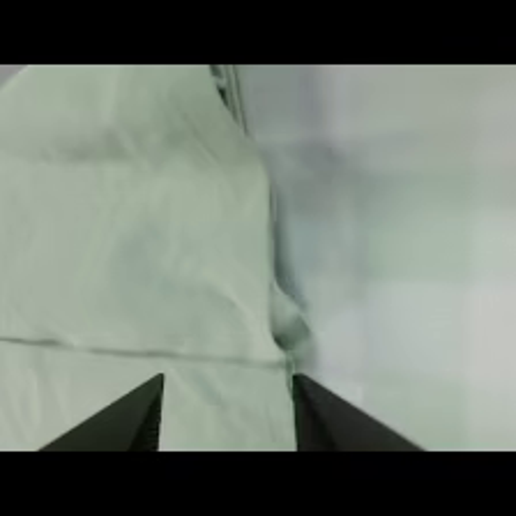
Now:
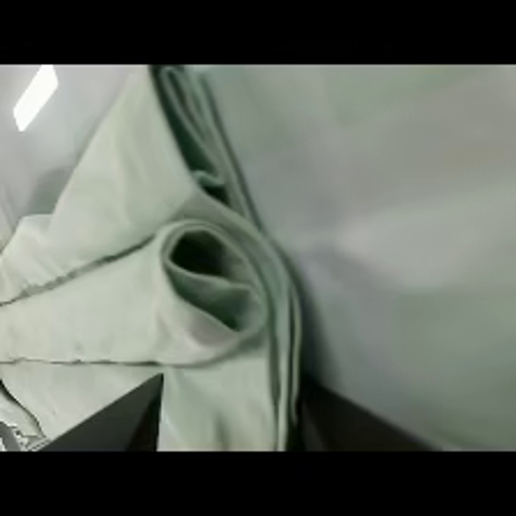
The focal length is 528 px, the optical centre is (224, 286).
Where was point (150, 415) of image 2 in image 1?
on the gripper
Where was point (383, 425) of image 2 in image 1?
on the gripper
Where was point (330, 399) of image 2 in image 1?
on the gripper
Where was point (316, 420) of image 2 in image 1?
on the gripper
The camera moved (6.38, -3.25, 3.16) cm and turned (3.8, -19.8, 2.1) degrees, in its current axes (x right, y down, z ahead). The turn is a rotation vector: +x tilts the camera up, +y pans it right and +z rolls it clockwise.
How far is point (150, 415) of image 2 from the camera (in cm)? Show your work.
Same point in image 1: it moves with the camera, so can't triangulate
Depth ≈ 17.3 cm
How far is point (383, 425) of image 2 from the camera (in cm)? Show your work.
Same point in image 1: it moves with the camera, so can't triangulate
Depth ≈ 14.8 cm
